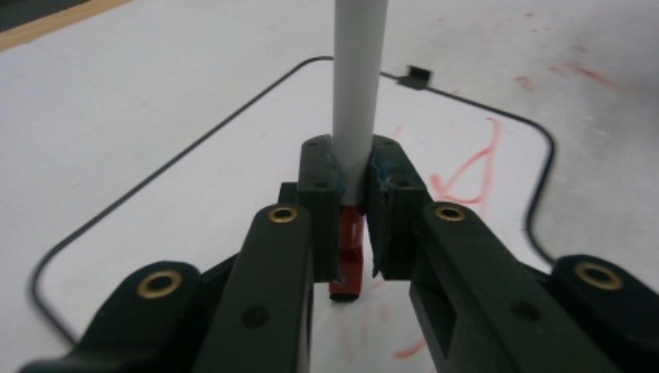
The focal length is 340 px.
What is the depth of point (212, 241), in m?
0.142
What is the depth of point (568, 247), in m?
0.138
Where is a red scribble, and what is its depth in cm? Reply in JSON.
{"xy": [401, 353], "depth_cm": 11.2}
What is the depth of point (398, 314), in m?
0.120
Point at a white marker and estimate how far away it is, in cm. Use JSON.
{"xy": [358, 73], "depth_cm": 8.4}
